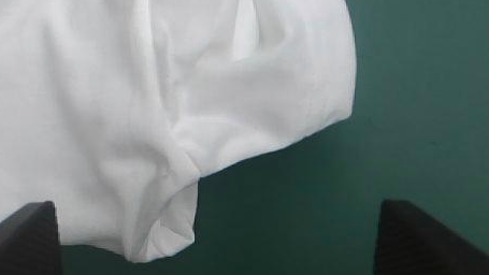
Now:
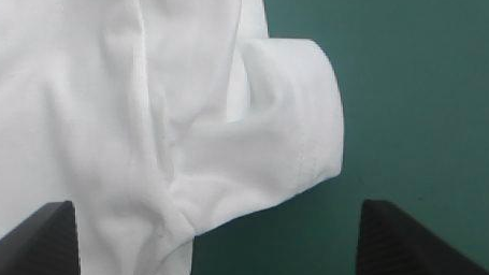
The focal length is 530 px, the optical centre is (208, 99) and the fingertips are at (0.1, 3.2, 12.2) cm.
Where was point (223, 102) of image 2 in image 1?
[229, 38]
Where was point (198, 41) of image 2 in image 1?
out of view
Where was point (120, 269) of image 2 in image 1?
[124, 210]
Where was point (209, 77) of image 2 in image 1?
[215, 12]
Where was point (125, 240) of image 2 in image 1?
[128, 181]
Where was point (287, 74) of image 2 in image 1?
[298, 9]
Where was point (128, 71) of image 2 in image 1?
[130, 6]
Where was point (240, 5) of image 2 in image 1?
out of view
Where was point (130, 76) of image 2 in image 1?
[132, 12]
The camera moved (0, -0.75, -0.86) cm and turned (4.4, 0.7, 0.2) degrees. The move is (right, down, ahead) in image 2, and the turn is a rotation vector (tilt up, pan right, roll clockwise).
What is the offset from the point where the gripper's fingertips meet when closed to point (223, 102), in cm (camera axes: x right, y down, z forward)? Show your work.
Same point in image 1: (229, 38)
Lens distortion: small
Corrected for the turn = (229, 38) rotated by (-4.4, -0.7, -0.2) degrees = (222, 79)
Disparity in y = 79 − 102 = -23 px
Pixels from centre = 79 − 99 = -20 px
Depth = (focal length × move down − pixels from centre × move ahead) / disparity = (530 × (-0.75) − (-20) × (-0.86)) / (-23) = (-397.5 − 17.2) / (-23) = -414.7 / (-23) = 18.0 cm
Right of the camera = (x − centre x) × depth / focal length = (223 − 208) × 18.0 / 530 = 0.5 cm
Down from the camera = (y − centre y) × depth / focal length = (102 − 99) × 18.0 / 530 = 0.1 cm
Offset = (right, down, depth) − fingertips = (0.5, 0.1, 18.0) − (0.1, 3.2, 12.2) = (0.4, -3.1, 5.8) cm
Would closing now pinch that exact spot? no
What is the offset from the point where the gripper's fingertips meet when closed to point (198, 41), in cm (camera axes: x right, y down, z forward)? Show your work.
Same point in image 1: out of view, so can't triangulate
Depth ≈ 18.3 cm
Right of the camera = (x − centre x) × depth / focal length = (198 − 208) × 18.3 / 530 = -0.3 cm
Down from the camera = (y − centre y) × depth / focal length = (41 − 99) × 18.3 / 530 = -2.0 cm
Offset = (right, down, depth) − fingertips = (-0.3, -2.0, 18.3) − (0.1, 3.2, 12.2) = (-0.4, -5.2, 6.1) cm
Would closing now pinch that exact spot? no
